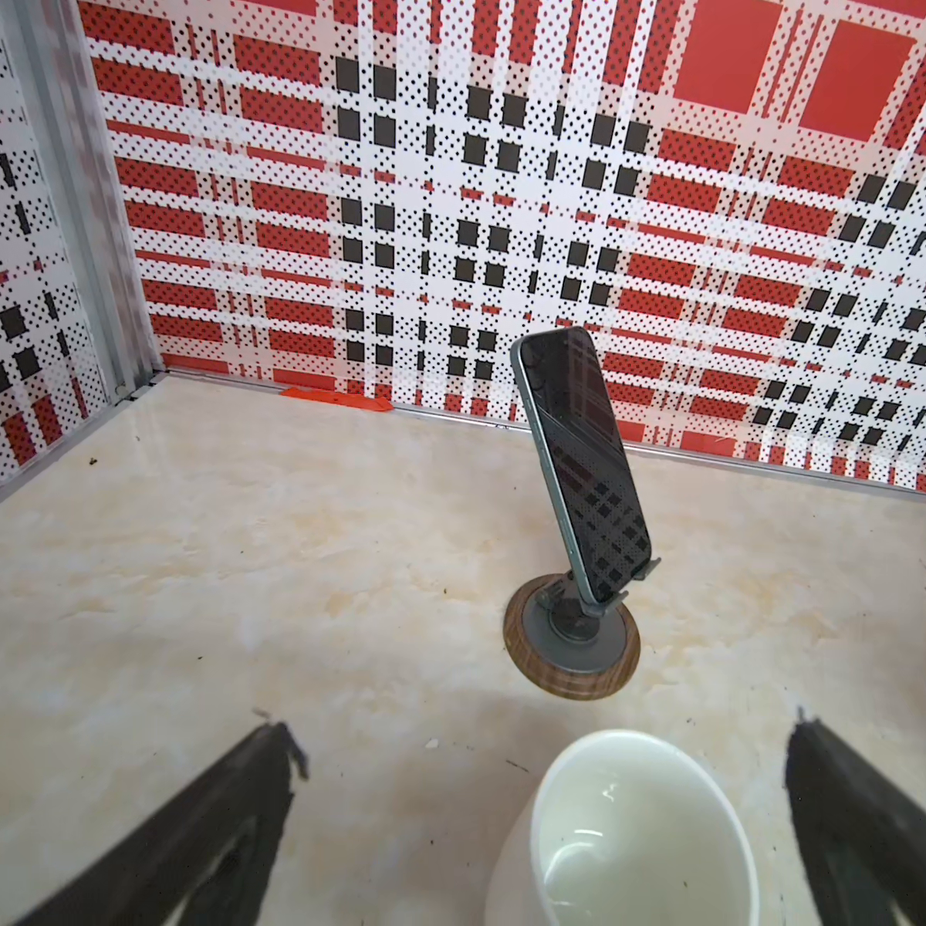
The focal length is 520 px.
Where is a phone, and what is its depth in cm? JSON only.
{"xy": [555, 361], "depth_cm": 29.4}
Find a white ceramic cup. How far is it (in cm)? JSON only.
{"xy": [628, 846], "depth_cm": 23.3}
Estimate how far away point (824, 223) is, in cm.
50.0
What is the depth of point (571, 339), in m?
0.31
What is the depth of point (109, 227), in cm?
47.1
